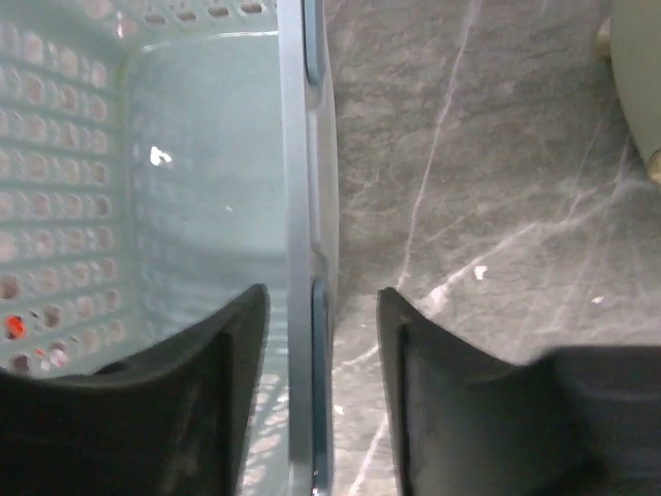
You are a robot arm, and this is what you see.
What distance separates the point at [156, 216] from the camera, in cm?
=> 30.6 cm
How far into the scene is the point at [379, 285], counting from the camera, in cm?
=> 28.4 cm
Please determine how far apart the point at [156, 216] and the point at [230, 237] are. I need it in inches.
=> 2.4 in
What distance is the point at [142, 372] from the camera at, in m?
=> 0.071 m
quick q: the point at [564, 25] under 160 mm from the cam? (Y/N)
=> N
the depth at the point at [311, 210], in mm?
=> 117 mm
